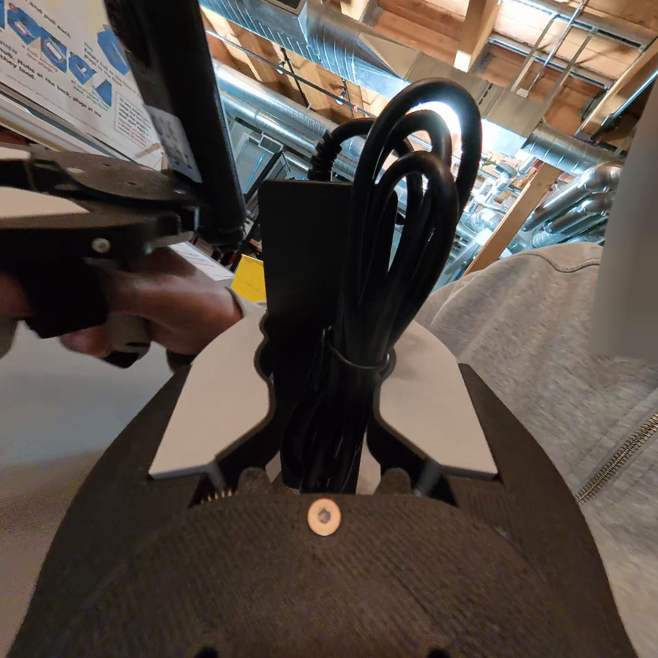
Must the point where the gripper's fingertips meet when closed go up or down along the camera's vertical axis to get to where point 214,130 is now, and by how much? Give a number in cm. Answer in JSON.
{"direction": "up", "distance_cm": 9.0}

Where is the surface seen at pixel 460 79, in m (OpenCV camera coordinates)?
(1.083, -2.052, 2.269)

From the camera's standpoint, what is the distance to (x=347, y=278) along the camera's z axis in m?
0.083

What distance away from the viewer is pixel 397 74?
238.0cm

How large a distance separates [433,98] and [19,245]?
0.426 feet

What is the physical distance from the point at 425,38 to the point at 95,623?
4186 millimetres

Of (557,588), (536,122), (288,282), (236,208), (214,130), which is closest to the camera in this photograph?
(557,588)

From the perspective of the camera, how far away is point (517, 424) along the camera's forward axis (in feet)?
0.233

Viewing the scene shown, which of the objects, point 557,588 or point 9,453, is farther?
point 9,453

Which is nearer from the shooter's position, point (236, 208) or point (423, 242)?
point (423, 242)

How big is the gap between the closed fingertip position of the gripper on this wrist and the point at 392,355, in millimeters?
58

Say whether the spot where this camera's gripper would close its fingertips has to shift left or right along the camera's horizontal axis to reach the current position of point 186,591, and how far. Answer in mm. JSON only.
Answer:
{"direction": "left", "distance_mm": 20}

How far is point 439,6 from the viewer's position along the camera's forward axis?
252.6cm

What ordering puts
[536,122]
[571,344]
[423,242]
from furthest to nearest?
[536,122] > [571,344] > [423,242]

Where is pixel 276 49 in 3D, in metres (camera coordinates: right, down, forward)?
(-0.818, -4.349, 4.290)

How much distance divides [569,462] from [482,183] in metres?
4.759

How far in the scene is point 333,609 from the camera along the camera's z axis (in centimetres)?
4.0

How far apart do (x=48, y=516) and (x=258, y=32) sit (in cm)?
428.1

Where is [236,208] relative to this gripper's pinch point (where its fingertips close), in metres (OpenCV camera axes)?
(-0.056, -0.065, 0.026)

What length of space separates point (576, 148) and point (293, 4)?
8.770 ft

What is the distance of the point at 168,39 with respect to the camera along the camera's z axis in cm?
11.0

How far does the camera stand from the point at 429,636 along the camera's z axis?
0.124 ft

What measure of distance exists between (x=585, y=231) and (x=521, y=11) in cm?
203.8

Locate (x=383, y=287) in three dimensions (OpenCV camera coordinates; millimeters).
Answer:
(16, -12, 83)

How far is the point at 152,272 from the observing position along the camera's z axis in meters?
0.153

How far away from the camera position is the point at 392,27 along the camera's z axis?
286.3cm

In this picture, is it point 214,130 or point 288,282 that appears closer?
point 288,282
